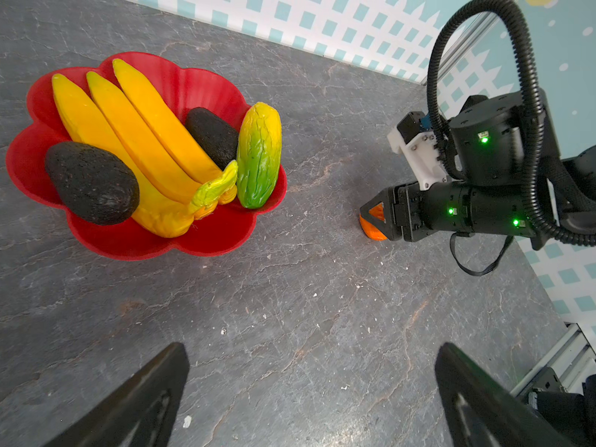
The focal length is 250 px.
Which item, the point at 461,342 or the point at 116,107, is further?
the point at 461,342

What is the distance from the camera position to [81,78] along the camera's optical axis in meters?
0.27

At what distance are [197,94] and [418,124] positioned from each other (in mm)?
295

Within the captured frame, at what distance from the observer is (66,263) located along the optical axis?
244 mm

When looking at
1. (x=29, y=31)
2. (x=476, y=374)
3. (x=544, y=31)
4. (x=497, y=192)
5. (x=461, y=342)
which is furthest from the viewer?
(x=544, y=31)

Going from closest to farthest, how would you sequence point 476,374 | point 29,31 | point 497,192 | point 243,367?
point 476,374, point 497,192, point 243,367, point 29,31

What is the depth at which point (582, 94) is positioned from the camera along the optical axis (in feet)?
1.66

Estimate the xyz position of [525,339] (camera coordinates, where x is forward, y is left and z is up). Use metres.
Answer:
(0.464, -0.438, -0.207)

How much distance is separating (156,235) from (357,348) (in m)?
0.27

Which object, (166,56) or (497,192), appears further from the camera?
(166,56)

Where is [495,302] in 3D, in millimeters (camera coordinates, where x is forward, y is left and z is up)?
(472, -387, -144)

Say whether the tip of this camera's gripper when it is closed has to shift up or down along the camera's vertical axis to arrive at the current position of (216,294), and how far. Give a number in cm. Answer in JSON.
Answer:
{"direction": "down", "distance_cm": 2.5}

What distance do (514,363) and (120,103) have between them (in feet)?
2.24

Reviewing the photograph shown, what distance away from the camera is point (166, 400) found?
0.09 meters

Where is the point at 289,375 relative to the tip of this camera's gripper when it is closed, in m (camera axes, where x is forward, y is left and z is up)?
(0.184, 0.012, -0.107)

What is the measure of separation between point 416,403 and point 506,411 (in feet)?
1.08

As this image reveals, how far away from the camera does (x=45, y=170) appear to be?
23.0 cm

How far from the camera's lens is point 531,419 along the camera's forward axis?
59 millimetres

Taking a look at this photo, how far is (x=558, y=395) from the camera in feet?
1.24

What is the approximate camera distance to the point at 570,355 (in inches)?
19.44

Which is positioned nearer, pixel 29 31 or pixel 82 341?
pixel 82 341

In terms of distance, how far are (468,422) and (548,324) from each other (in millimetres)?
662

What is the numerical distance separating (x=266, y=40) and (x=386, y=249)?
498 mm

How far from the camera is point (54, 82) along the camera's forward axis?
244 mm

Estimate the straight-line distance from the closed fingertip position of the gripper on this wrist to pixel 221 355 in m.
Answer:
0.20

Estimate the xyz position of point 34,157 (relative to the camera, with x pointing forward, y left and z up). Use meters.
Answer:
(0.229, 0.229, 0.055)

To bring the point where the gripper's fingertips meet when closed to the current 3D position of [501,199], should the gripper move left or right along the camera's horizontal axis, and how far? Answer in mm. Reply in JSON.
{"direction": "right", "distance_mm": 185}
